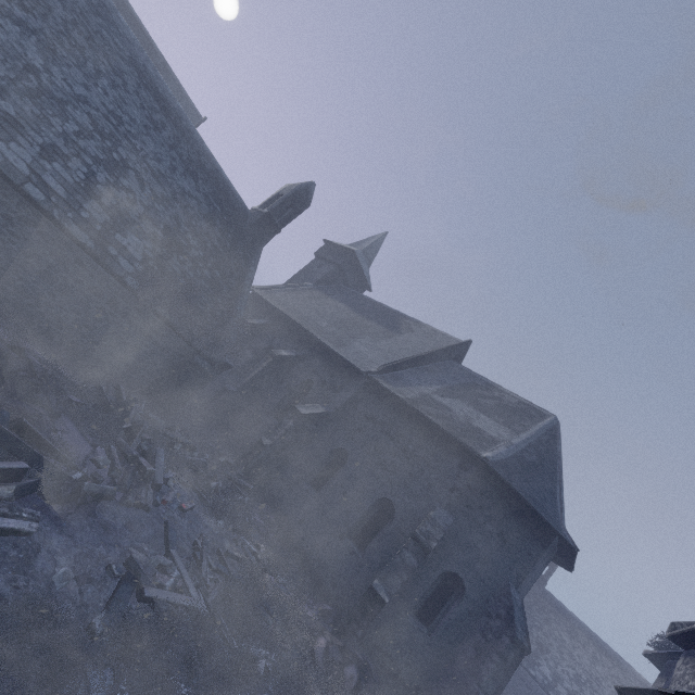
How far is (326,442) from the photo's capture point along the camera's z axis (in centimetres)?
1496

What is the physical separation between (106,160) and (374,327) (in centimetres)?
1438

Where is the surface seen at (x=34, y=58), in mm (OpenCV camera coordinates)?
(-8572, -7918, 9508)

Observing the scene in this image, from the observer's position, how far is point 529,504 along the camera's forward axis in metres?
11.1

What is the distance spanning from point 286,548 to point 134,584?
770cm

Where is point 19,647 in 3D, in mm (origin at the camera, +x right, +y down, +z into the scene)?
(-3405, 3112, 3602)

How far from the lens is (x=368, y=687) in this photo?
29.6 ft

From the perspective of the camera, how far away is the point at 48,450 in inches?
245

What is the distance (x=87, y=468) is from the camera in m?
7.05

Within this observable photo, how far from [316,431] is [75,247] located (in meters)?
10.6

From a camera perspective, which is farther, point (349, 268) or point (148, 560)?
point (349, 268)

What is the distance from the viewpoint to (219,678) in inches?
211

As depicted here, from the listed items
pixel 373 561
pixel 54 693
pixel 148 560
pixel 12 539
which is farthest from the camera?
pixel 373 561

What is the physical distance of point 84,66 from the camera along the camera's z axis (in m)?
10.9

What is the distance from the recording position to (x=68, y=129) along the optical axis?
10000 millimetres

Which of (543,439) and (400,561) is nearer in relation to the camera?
(400,561)

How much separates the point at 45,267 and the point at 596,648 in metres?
45.7

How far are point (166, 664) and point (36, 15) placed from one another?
15947 millimetres

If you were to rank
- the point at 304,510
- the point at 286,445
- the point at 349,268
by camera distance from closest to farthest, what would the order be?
the point at 304,510 < the point at 286,445 < the point at 349,268

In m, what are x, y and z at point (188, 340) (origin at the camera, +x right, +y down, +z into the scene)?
(-5.74, -0.25, 12.55)

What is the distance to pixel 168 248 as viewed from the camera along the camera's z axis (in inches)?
496

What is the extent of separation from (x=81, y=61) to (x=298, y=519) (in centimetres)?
1697

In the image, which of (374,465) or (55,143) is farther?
(374,465)
